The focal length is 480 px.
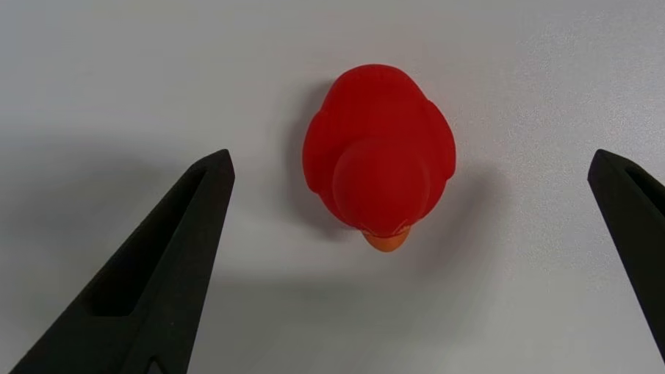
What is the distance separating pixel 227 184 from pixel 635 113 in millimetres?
130

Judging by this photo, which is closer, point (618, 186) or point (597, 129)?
point (618, 186)

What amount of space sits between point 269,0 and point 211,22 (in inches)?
0.83

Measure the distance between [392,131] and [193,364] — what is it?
11.0 cm

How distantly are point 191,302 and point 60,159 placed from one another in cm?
11.0

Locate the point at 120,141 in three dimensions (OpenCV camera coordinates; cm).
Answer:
(-7.3, -1.6, 17.2)

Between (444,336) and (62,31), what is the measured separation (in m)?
0.17

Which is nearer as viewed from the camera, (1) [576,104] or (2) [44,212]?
(1) [576,104]

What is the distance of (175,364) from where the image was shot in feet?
0.28

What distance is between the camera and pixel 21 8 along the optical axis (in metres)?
0.17

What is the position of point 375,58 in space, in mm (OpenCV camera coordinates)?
(15, -43, 157)

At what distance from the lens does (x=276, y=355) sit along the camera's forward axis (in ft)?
0.55

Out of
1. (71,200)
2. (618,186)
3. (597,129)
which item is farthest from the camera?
(71,200)

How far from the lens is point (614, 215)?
0.339ft

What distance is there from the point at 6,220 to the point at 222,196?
109 millimetres

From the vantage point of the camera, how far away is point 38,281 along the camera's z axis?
0.18 meters

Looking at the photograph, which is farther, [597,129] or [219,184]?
[597,129]

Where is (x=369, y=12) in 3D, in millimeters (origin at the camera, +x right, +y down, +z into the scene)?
(12, -58, 157)

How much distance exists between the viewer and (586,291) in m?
0.15

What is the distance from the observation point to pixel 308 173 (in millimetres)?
141

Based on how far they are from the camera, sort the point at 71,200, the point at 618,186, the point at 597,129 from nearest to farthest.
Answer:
the point at 618,186 → the point at 597,129 → the point at 71,200

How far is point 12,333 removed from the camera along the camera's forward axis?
0.18m

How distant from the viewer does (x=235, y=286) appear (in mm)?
168
